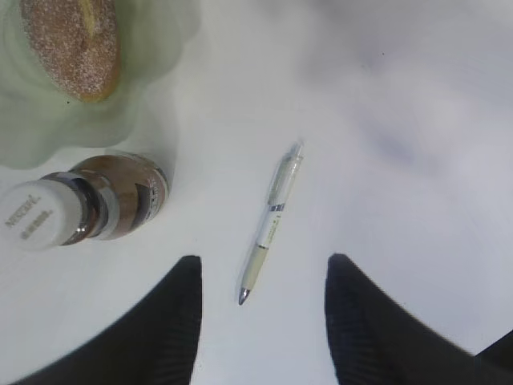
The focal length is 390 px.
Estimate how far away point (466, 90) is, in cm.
34.2
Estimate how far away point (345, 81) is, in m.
0.340
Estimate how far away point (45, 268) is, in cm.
33.9
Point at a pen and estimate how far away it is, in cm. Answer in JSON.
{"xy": [271, 224], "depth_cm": 33.3}
